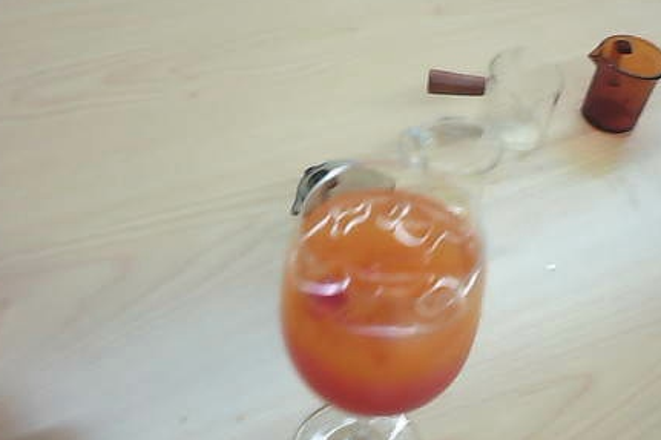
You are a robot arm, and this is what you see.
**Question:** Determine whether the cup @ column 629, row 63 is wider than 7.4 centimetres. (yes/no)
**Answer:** no

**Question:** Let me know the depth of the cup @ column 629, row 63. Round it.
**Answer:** about 58 centimetres

